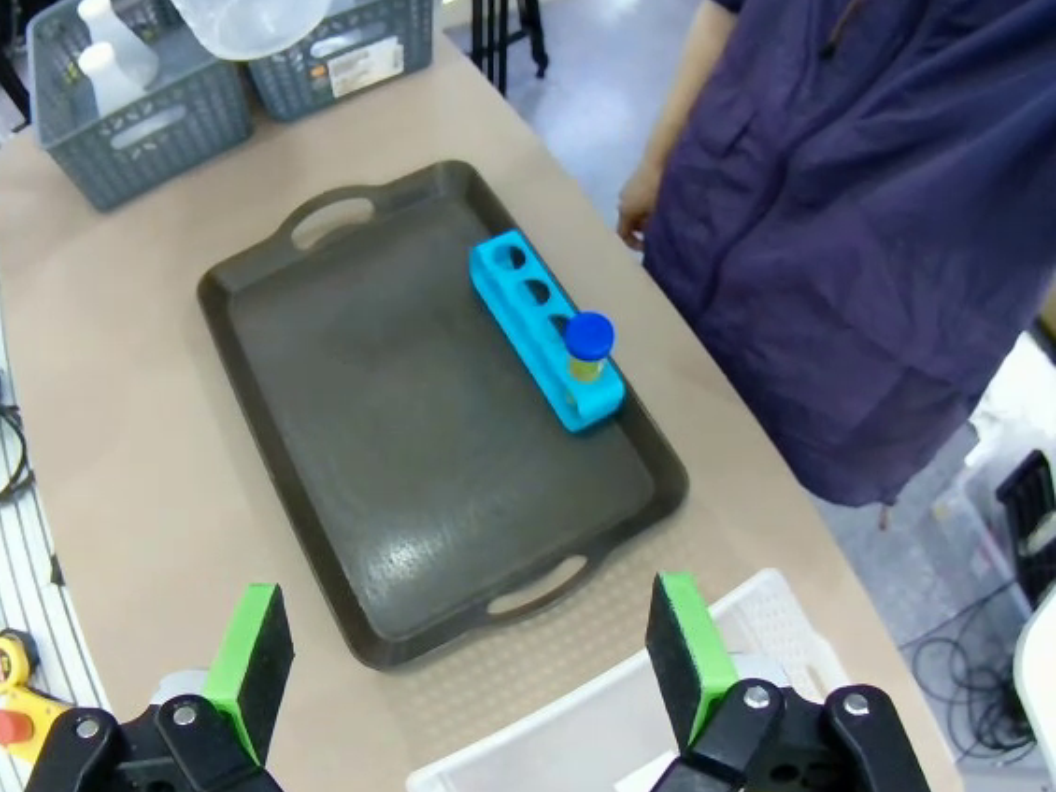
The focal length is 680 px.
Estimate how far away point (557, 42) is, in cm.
203.5
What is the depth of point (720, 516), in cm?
51.9
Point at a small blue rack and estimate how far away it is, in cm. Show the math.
Pixel: (526, 299)
Endpoints: (488, 240), (603, 417)
Apparent size = sqrt((603 - 488)^2 + (417 - 240)^2) = 211 px
Actual size: about 17.4 cm
Depth = focal length * actual size / apparent size = 680 * 17.4 / 211 = 56.1 cm
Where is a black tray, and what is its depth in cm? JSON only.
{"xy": [434, 486], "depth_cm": 53.4}
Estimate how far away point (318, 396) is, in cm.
56.8
